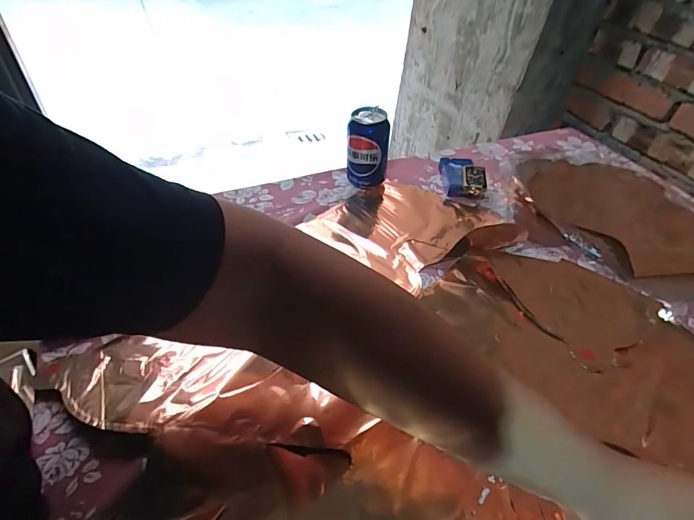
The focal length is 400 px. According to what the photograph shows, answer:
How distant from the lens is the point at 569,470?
0.249 metres

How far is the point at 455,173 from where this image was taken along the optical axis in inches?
26.85

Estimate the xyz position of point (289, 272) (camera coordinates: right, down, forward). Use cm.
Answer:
(-4.0, 0.9, 27.4)

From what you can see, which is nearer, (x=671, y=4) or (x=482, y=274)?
(x=482, y=274)

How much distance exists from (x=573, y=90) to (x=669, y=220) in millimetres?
412

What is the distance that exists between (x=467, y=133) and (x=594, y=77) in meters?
0.294

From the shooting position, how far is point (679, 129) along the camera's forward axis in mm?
741

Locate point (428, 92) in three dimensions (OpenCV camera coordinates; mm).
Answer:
(236, -487, 1153)

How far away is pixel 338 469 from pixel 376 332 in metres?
0.154

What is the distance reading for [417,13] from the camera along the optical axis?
3.615 feet

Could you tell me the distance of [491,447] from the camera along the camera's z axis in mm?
264

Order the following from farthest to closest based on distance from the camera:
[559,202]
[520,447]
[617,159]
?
[617,159] → [559,202] → [520,447]

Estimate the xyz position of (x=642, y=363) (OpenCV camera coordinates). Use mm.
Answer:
(328, 114, 441)

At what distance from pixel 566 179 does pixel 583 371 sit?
358 millimetres

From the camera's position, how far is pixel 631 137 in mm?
812

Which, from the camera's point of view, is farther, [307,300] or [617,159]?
[617,159]

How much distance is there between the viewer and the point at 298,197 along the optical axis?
0.626 metres

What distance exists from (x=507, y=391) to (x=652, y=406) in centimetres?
27.5

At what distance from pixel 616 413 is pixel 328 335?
1.086 feet

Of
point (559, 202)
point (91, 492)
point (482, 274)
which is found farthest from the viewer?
point (559, 202)

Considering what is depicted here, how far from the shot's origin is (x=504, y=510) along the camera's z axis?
13.26 inches

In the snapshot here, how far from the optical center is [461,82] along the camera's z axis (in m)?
1.032

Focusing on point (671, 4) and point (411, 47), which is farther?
point (411, 47)
